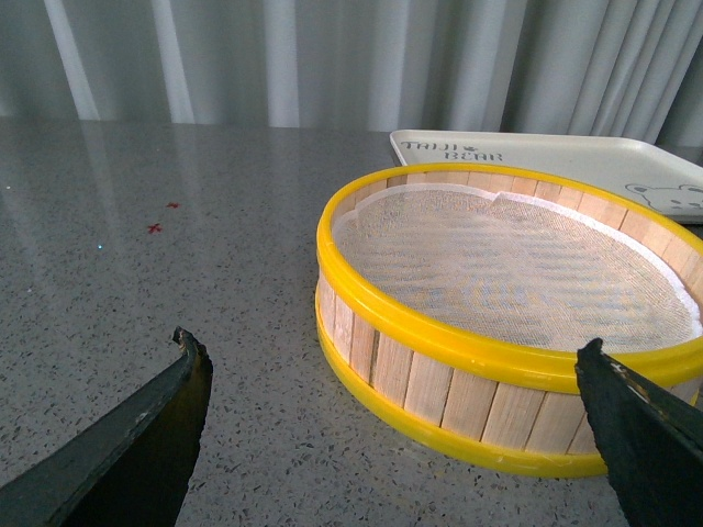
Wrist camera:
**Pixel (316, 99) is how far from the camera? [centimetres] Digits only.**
66.4

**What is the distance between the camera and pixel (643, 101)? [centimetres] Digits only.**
65.5

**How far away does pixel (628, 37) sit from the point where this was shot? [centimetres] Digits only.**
59.5

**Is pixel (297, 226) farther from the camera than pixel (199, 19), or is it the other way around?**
pixel (199, 19)

